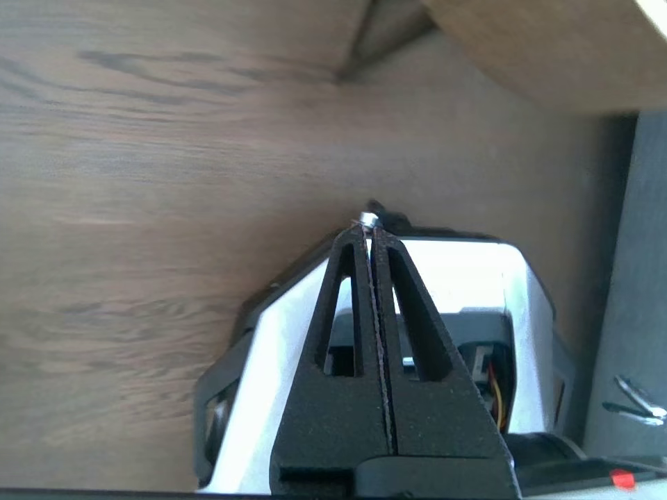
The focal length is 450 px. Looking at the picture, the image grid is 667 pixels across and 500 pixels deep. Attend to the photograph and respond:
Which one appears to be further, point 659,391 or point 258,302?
point 659,391

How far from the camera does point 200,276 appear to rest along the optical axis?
0.79 meters

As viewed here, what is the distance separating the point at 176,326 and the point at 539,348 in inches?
23.69

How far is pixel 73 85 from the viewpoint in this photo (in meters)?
0.68

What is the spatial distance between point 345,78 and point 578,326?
742mm

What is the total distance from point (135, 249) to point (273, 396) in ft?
1.18

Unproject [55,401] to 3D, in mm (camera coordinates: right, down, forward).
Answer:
(-481, 262, 776)

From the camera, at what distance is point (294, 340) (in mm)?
563

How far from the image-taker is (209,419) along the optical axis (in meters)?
0.60

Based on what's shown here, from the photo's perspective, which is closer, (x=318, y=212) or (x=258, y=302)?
(x=258, y=302)

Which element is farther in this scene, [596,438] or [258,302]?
[596,438]

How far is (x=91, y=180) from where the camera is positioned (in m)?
0.71

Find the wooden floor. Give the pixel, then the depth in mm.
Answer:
(94, 209), 723 mm

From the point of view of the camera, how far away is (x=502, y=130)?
0.87 metres

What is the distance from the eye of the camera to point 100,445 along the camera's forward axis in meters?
0.81

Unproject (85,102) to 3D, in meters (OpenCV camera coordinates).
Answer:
(-0.377, -0.224, 0.687)

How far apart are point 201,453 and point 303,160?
19.08 inches

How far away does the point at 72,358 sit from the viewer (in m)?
0.77
